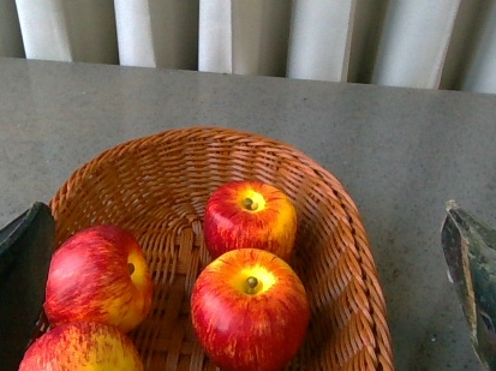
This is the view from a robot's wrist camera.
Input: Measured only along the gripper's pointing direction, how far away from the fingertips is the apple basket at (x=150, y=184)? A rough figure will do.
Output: 27 centimeters
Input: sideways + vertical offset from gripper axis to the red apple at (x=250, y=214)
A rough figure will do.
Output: 3 centimeters right and 15 centimeters down
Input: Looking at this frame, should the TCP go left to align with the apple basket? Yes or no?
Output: yes
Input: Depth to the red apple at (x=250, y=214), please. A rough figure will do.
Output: 33 centimeters
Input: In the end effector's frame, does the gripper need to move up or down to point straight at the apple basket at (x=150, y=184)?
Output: down
